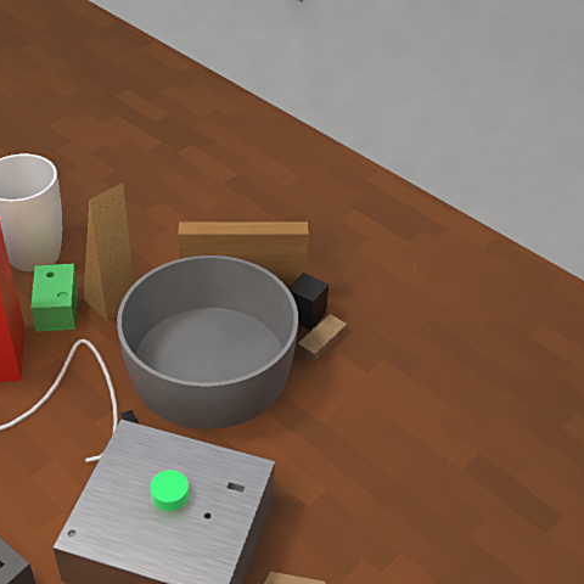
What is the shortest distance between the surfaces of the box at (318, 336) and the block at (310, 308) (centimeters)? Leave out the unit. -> 0.7
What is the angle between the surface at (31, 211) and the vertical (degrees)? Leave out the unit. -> 1
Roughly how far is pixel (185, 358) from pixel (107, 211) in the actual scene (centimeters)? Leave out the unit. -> 18.0
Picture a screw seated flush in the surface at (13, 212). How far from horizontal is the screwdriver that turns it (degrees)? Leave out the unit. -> 1
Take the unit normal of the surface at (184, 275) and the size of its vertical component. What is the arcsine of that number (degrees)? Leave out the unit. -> 4
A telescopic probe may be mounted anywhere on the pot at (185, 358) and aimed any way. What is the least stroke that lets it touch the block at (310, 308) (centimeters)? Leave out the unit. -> 2.0
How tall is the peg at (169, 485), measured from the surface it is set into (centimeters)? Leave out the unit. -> 1.4
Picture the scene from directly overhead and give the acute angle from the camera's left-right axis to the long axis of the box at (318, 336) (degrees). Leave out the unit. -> 52
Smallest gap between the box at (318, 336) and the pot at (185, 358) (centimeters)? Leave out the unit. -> 1.1
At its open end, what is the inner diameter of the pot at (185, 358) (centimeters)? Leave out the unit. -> 17.7
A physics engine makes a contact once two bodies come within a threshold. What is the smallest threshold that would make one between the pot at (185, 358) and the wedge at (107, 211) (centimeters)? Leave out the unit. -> 3.6
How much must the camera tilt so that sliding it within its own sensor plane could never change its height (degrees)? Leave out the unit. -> 45
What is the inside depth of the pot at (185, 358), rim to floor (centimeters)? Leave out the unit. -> 7.1
